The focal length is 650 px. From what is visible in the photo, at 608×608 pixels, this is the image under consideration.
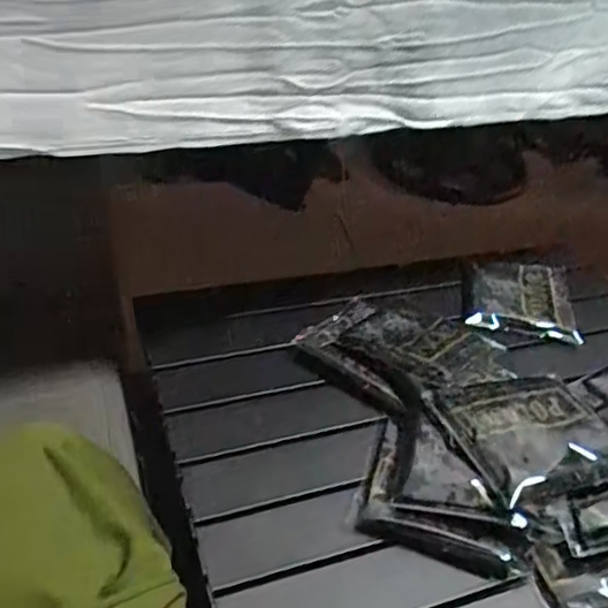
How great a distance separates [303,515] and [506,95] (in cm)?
41.3

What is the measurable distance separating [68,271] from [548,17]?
0.489 meters

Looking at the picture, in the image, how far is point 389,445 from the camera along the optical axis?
573 mm

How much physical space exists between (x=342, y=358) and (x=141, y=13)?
356mm

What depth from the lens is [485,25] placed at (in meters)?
0.541

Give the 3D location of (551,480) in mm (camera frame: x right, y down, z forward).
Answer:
(185, 133, 488)

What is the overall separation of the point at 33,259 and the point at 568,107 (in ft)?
1.728

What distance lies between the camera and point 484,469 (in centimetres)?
50.5

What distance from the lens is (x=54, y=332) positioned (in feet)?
2.172

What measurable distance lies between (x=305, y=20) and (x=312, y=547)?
0.395 m

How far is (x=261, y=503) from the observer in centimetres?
53.2

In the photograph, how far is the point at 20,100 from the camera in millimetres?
435

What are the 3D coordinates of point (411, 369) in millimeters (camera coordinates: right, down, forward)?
(99, 60, 597)

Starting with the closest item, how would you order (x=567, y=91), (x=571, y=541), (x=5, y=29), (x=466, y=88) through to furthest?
(x=5, y=29) < (x=571, y=541) < (x=466, y=88) < (x=567, y=91)

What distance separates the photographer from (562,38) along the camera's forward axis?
1.934 ft

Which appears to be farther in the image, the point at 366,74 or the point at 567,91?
the point at 567,91

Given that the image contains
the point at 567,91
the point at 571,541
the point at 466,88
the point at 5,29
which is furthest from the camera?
the point at 567,91

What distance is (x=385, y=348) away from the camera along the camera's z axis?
0.628 m

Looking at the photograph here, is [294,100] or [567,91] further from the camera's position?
[567,91]

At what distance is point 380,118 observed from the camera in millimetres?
545

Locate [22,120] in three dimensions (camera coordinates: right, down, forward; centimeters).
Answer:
(-19.0, -12.4, 43.8)

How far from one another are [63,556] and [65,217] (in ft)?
0.944
